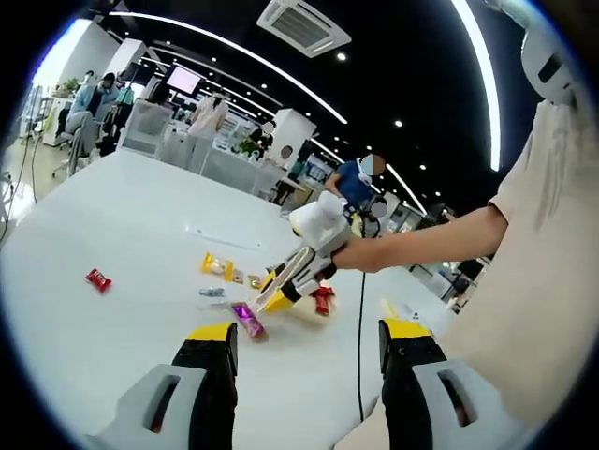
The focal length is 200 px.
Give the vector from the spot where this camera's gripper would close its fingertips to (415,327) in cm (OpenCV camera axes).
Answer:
(6.3, 0.2, -3.8)

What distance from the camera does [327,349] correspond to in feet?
1.162

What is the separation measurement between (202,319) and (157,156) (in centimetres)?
198.5

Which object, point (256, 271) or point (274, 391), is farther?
point (256, 271)

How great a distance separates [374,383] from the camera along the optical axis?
303mm

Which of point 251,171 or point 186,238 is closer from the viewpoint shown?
point 186,238

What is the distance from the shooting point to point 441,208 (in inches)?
80.21

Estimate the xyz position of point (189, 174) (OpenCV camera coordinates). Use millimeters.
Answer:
(-582, -281, 856)

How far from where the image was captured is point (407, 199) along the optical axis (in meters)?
5.242

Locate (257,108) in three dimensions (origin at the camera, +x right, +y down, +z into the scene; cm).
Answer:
(-144.0, -376.7, 518.1)

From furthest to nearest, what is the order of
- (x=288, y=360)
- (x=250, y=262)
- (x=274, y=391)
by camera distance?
(x=250, y=262)
(x=288, y=360)
(x=274, y=391)

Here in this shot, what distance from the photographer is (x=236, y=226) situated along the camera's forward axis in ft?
2.161

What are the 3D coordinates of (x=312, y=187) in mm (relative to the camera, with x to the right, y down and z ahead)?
(186, -1035, 4771)

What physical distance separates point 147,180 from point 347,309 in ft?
2.682

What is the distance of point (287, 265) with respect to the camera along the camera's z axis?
0.325 m

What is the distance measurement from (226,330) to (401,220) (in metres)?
5.995

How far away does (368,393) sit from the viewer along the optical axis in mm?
273

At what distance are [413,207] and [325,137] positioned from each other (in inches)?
130.09

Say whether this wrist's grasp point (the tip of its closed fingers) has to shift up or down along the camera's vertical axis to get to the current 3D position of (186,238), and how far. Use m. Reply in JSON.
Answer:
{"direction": "up", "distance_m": 0.030}

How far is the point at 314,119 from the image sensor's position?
5152 millimetres

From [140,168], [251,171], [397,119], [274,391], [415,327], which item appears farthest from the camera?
[397,119]

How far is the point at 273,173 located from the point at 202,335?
2505 mm

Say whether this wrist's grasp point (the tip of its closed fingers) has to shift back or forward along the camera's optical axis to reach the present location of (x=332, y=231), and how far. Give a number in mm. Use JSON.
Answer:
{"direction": "forward", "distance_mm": 147}

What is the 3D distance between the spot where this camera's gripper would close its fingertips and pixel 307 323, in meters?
0.318

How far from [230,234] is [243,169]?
2.783 ft

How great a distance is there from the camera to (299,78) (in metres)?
3.205

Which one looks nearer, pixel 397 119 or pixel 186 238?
pixel 186 238
